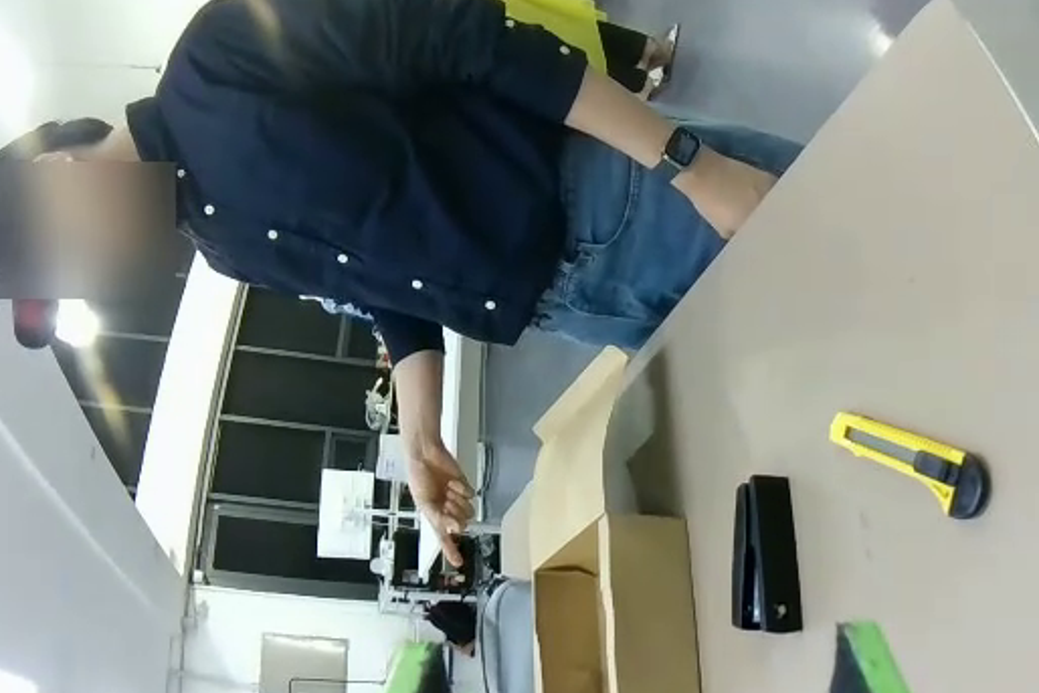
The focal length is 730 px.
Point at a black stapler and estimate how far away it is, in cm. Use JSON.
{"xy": [765, 566], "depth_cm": 52.5}
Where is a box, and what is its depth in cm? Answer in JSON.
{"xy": [609, 566], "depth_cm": 65.2}
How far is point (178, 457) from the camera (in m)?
5.681
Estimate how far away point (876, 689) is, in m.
0.115
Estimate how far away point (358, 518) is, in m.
4.902
